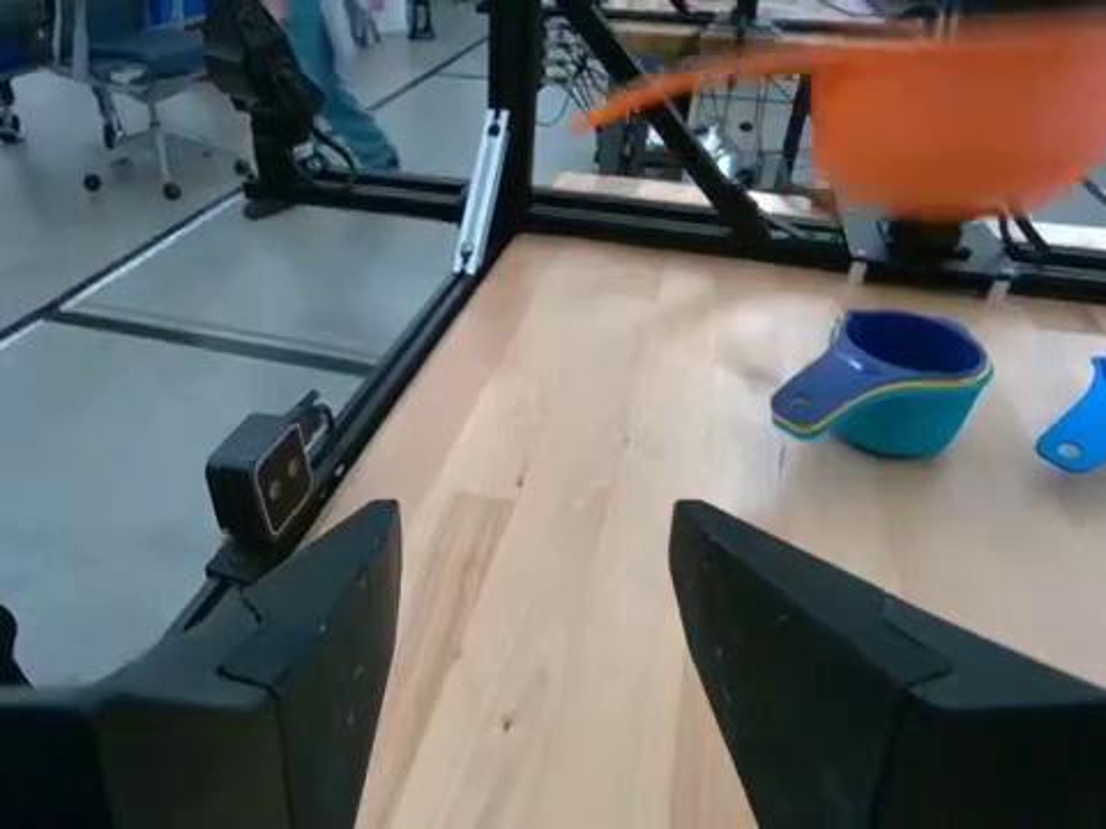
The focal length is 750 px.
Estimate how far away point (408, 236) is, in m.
2.72
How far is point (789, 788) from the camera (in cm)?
7.8
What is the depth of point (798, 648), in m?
0.08
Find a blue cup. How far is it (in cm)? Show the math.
Position in the image: (885, 392)
Opposite edges: (810, 365), (974, 400)
Apparent span = sqrt((974 - 810)^2 + (400 - 365)^2) = 168 px
True span ≈ 9.2 cm
Depth = focal length * true span / apparent span = 750 * 9.2 / 168 = 41.1 cm
